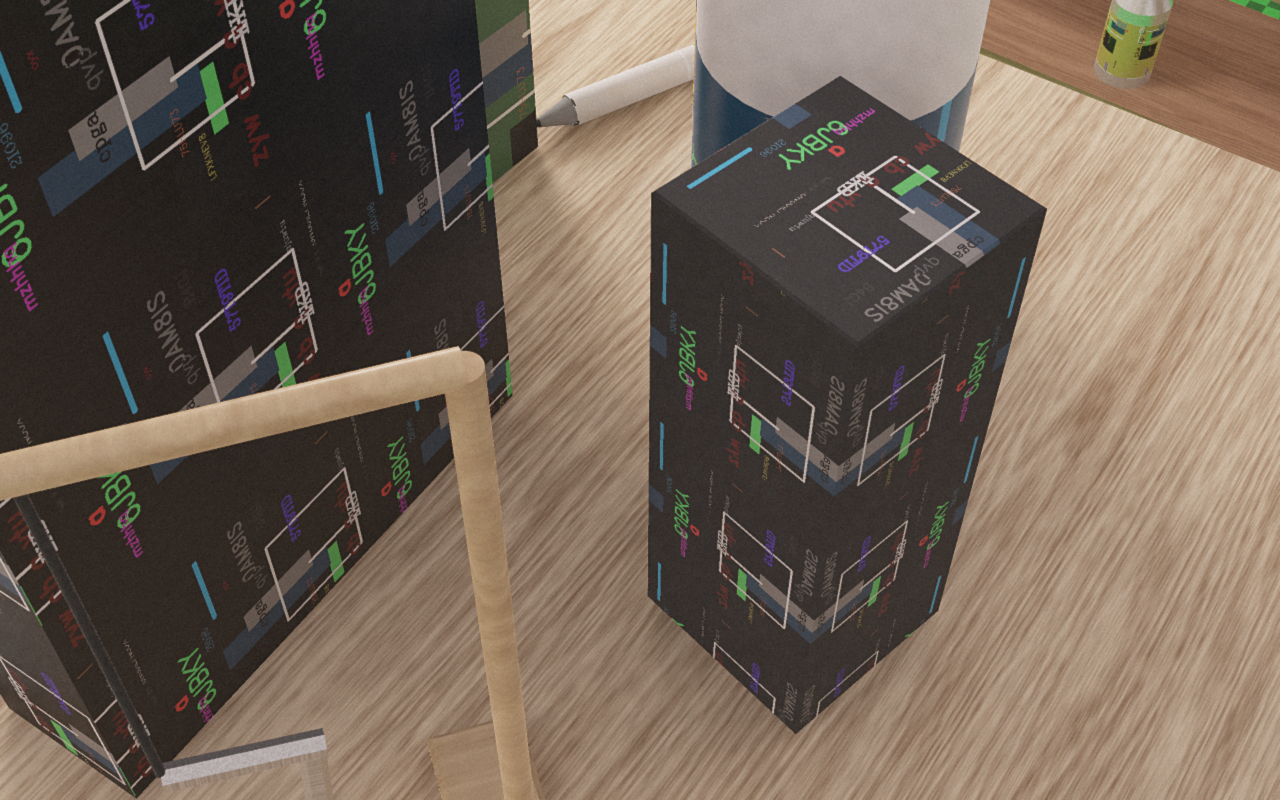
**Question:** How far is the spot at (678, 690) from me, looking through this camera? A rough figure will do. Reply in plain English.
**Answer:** Roughly 518mm.

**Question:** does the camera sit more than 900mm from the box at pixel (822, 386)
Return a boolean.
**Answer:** false

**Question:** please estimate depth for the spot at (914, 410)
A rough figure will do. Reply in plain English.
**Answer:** 411mm, roughly.

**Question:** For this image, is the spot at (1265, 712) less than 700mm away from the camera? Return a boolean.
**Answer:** true

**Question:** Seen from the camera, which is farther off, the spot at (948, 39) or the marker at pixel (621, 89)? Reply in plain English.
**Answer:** I'd go with the marker at pixel (621, 89).

